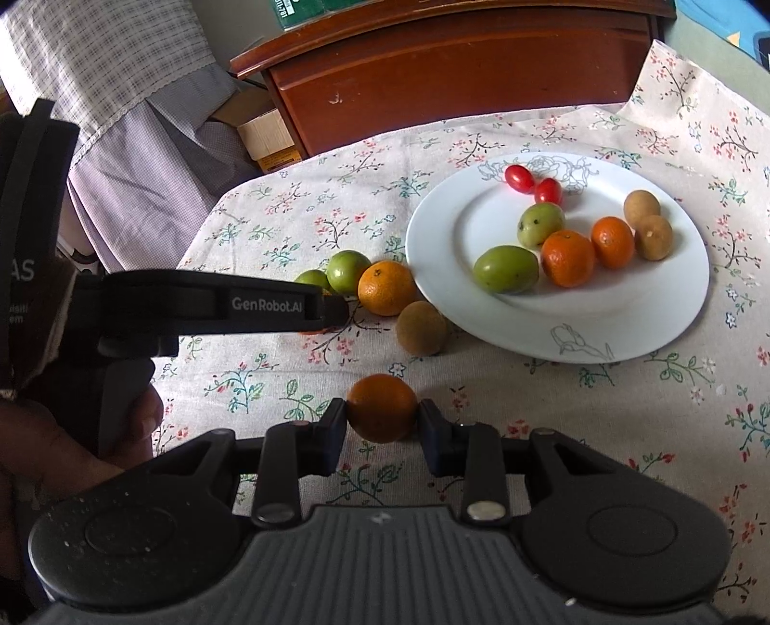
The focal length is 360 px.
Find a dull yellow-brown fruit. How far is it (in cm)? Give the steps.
Location: (421, 326)
Endpoints: (402, 311), (440, 349)
Apparent size = √((440 − 402)² + (349 − 311)²) = 54 px
Real size ≈ 2.8 cm
Distance from the camera = focal length × real size / apparent size = 360 × 2.8 / 54 = 18.7 cm
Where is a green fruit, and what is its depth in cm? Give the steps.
Location: (504, 268)
Endpoints: (506, 245), (506, 292)
Apparent size = 292 − 245 = 47 px
Real size ≈ 2.5 cm
Distance from the camera = focal length × real size / apparent size = 360 × 2.5 / 47 = 19.1 cm
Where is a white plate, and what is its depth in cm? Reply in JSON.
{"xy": [626, 313], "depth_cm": 15.7}
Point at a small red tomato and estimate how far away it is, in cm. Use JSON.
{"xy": [519, 179], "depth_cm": 23.9}
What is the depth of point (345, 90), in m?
0.334
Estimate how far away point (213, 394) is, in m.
0.222
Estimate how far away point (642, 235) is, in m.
0.167
